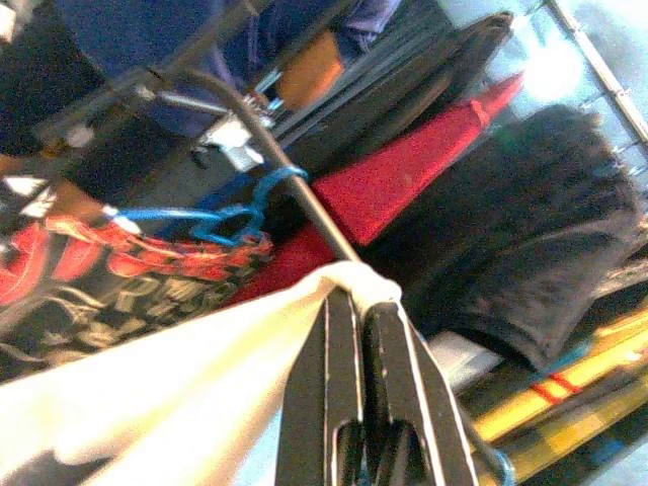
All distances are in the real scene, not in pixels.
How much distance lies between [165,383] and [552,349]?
1.382ft

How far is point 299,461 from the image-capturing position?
0.064 metres

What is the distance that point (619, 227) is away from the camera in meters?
0.461

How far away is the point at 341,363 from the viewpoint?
0.251 ft

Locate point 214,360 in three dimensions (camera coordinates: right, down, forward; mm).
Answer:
(-30, 32, 110)

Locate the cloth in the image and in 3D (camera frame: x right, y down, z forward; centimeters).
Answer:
[353,282], at (0.6, 1.0, 9.5)

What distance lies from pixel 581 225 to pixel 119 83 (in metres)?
0.501

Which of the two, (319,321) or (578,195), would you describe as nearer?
(319,321)

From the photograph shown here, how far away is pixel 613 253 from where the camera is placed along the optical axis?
17.87 inches

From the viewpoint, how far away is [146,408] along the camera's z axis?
11.5cm

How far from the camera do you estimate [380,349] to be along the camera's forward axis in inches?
3.16

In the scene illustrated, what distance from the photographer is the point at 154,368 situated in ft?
0.386

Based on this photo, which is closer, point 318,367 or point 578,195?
point 318,367

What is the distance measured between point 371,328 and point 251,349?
3.7 cm

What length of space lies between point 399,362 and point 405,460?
0.055ft

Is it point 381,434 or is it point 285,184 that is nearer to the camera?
point 381,434

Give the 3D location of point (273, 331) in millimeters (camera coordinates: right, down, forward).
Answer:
(-14, 24, 108)

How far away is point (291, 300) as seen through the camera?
113 millimetres
